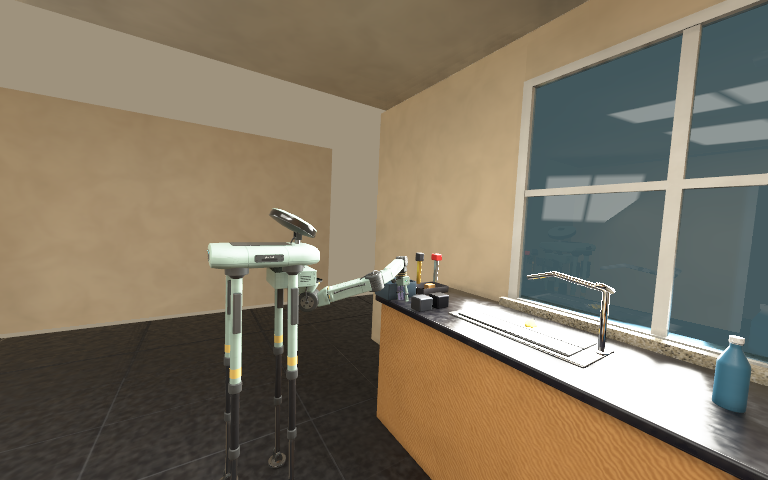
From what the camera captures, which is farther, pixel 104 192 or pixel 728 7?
pixel 104 192

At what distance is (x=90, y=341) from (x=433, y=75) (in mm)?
4406

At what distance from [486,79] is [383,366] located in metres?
2.187

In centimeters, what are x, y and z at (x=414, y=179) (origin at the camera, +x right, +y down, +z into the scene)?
(29.5, -58.5, 276.2)

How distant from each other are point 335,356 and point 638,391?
2530mm

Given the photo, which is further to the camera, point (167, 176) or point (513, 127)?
point (167, 176)

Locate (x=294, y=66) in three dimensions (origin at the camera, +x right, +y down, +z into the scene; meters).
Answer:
(-0.760, -1.474, 2.425)

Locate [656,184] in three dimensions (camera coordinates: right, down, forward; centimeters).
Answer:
(124.2, -25.3, 130.1)

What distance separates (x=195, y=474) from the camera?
155.8 centimetres

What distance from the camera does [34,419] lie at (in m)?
1.907

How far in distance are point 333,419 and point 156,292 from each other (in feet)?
10.836

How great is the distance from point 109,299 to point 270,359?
97.67 inches

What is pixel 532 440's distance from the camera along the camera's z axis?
1112 millimetres

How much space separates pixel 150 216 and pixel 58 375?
78.55 inches

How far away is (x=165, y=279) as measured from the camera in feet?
12.744

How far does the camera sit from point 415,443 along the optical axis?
1.710 m

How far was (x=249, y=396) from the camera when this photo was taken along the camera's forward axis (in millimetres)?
2249

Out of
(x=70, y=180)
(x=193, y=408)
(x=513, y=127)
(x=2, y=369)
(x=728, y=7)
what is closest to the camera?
(x=728, y=7)

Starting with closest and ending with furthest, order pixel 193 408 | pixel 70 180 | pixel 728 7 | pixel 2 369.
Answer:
pixel 728 7
pixel 193 408
pixel 2 369
pixel 70 180

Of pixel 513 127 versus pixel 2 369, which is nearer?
pixel 513 127

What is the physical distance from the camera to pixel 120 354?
2.811 m

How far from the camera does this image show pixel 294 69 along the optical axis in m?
2.474

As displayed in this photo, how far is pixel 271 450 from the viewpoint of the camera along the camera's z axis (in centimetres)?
174.0
